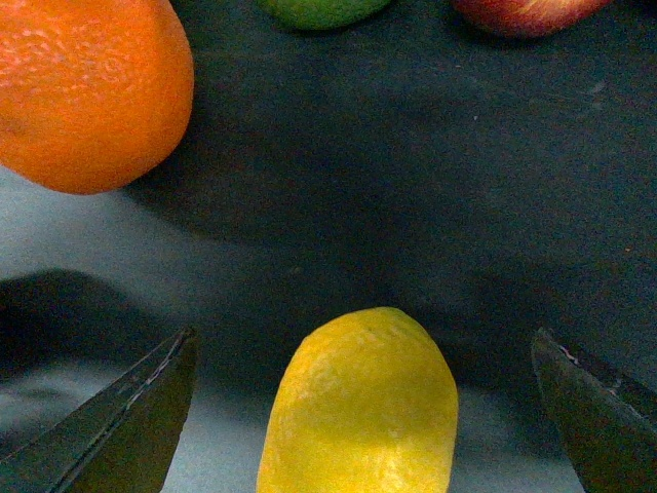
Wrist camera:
1. Left or right: which way must the jaws travel to line up with the red apple located at (503, 17)?
[A] left
[B] right
B
2. Estimate how much forward motion is left before the fingertips draw level with the red apple located at (503, 17).
[A] 16 inches
[B] 35 inches
[C] 8 inches
[D] 3 inches
D
3. From the hand camera, give the red apple located at (503, 17)'s vertical offset from the gripper centerline.
[A] down by 3 inches
[B] up by 3 inches
B
